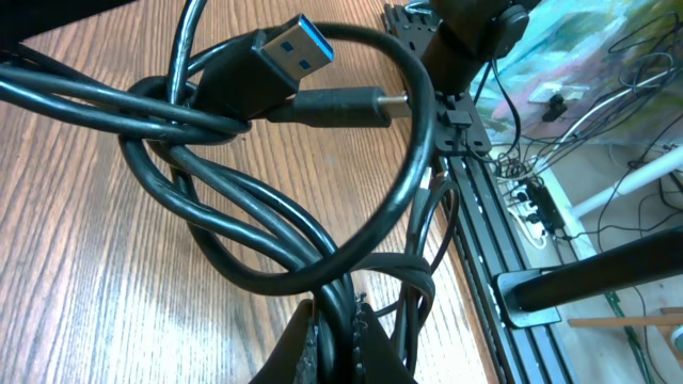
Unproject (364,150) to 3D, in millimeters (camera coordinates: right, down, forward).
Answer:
(23, -44, 364)

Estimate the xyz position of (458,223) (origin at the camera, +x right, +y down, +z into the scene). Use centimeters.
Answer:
(11.1, 3.0, 33.2)

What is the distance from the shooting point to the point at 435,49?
1.159 feet

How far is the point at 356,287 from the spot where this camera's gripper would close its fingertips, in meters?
0.202

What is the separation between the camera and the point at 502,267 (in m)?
0.318

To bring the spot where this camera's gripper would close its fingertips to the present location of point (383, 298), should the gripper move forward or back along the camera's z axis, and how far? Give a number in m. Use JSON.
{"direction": "forward", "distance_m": 0.199}

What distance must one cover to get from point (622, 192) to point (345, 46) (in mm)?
1476

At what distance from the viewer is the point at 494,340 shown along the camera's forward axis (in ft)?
0.951

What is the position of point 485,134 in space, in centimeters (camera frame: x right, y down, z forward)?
(15.6, -6.3, 37.9)

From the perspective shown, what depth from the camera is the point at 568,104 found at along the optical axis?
1457 millimetres

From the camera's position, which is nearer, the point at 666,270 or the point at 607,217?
the point at 666,270

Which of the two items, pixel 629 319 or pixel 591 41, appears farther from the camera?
pixel 629 319

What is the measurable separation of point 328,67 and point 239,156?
0.533ft

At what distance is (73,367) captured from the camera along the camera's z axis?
0.221 metres

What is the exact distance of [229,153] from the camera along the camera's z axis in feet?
1.059

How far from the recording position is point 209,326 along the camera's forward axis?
251 millimetres

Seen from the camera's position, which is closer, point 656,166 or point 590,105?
point 656,166

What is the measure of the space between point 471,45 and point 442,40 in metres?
0.042

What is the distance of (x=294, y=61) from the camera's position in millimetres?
108

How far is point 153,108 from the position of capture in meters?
0.099

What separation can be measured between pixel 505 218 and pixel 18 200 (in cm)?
41.6

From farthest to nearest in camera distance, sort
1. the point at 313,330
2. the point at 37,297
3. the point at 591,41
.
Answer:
the point at 591,41 → the point at 37,297 → the point at 313,330

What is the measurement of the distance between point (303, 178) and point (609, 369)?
1.627m

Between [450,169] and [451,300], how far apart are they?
0.430 ft

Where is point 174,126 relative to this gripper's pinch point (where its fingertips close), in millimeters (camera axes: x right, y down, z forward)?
(-49, -54, 8)

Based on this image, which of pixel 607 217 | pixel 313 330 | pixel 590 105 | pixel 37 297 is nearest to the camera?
pixel 313 330

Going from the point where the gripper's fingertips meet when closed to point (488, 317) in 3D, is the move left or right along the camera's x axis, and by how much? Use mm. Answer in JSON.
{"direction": "right", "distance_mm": 127}
